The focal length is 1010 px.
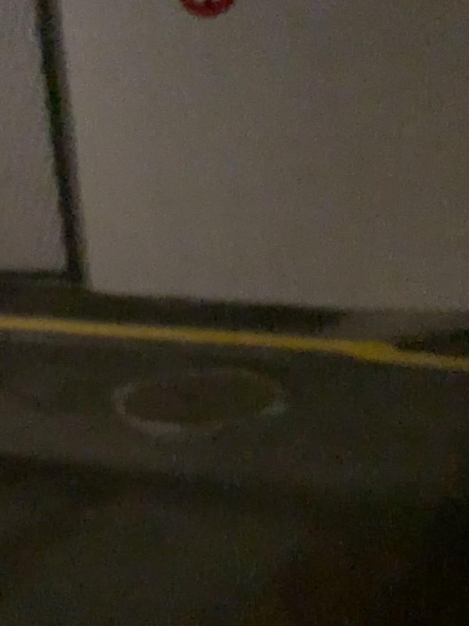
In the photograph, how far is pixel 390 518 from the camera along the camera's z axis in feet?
10.7

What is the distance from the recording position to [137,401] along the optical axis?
4.43m

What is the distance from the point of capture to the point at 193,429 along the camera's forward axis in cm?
409

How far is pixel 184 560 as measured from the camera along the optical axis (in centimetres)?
305

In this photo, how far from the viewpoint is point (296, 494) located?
11.4 feet

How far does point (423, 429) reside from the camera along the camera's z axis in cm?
399
